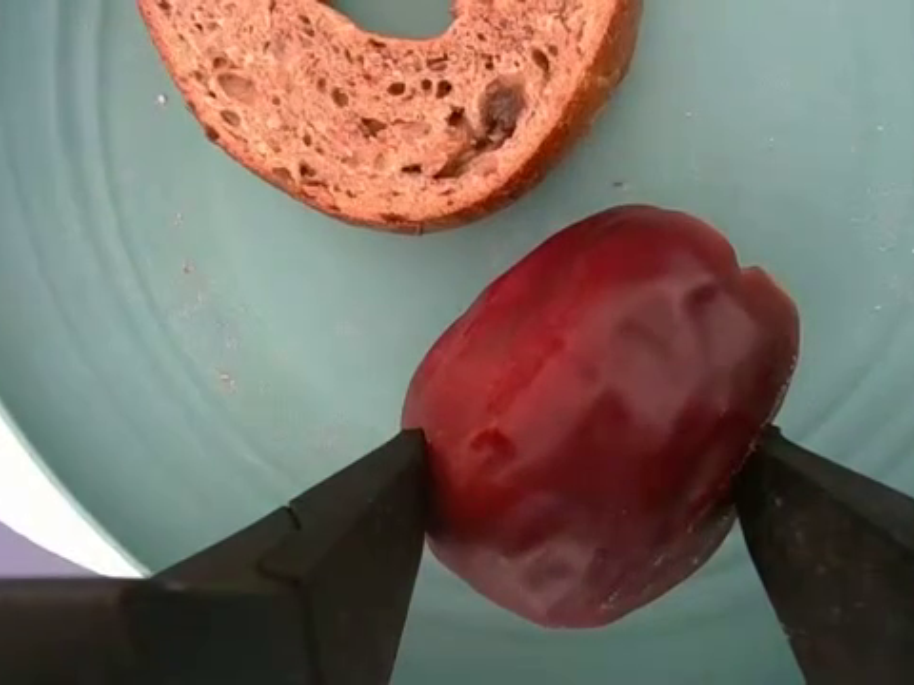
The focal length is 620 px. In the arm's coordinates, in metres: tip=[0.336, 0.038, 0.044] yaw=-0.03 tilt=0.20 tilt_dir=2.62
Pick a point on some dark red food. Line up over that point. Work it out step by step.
Dark red food: pixel (602, 408)
Spot straight below the gripper: (577, 448)
Error right in the picture ≈ 0.005 m
Error up in the picture ≈ 0.013 m
Picture right, in the arm's axes = (cos(yaw), sin(yaw)) = (cos(-0.03), sin(-0.03)) = (1.000, -0.030)
Picture up, in the arm's axes = (-sin(yaw), cos(yaw)) = (0.030, 1.000)
Move = error right × picture right + error up × picture up = 0.005 × (1.000, -0.030) + 0.013 × (0.030, 1.000) = (0.005, 0.013) m
New position = tip + move = (0.336, 0.038) + (0.005, 0.013) = (0.341, 0.051) m
Length of the move = √(0.005² + 0.013²) = 0.014 m
Lined up to begin with (within 0.02 m)? 0.014 < 0.02, so yes
